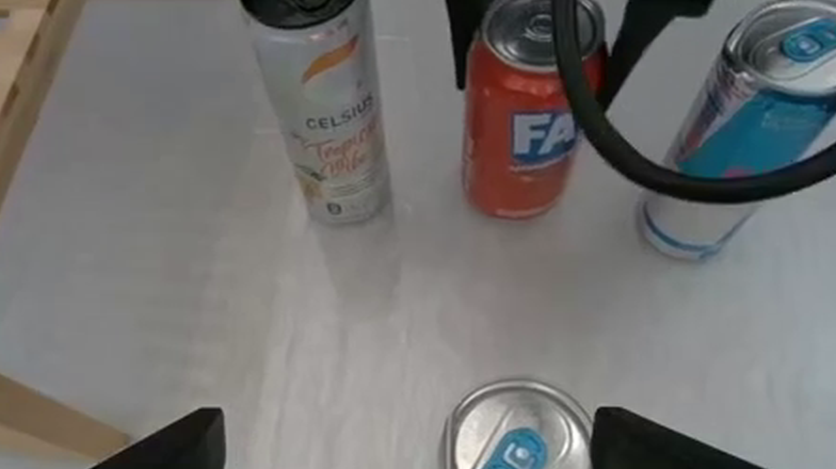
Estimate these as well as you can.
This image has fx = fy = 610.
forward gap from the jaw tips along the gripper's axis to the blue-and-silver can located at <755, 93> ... 16 cm
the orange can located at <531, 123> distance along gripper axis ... 20 cm
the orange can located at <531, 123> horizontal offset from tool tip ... Right by 8 cm
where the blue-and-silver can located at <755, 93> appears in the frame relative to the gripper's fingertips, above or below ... Above
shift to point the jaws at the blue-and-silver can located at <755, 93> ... Right by 15 cm, up by 6 cm
